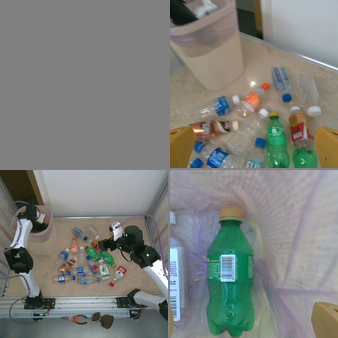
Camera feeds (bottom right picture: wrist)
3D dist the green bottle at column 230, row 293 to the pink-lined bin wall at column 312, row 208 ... 13.5 centimeters
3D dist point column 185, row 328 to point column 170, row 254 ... 11.7 centimeters
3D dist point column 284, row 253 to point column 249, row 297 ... 8.2 centimeters
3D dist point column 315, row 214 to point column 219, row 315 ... 15.8 centimeters
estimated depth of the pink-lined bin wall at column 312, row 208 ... 11.4 centimeters
